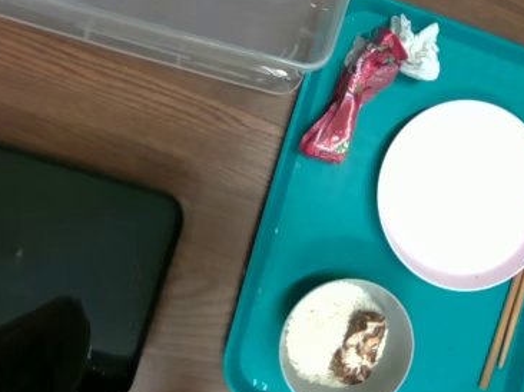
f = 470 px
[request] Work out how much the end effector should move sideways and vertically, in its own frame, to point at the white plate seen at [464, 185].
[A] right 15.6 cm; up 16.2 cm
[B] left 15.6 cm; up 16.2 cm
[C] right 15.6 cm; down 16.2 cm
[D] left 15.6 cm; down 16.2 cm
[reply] C
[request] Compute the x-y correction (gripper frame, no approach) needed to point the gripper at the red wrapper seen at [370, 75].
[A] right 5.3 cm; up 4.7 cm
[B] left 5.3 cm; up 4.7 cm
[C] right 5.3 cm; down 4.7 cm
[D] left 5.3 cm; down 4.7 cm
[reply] C
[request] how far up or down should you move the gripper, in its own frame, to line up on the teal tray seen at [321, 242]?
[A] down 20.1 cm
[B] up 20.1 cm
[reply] A
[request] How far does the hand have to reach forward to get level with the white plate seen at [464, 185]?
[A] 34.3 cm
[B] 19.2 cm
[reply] A
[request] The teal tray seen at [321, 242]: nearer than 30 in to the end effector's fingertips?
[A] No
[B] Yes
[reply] B
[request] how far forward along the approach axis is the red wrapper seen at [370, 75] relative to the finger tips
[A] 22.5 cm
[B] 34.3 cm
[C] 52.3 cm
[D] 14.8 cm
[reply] B
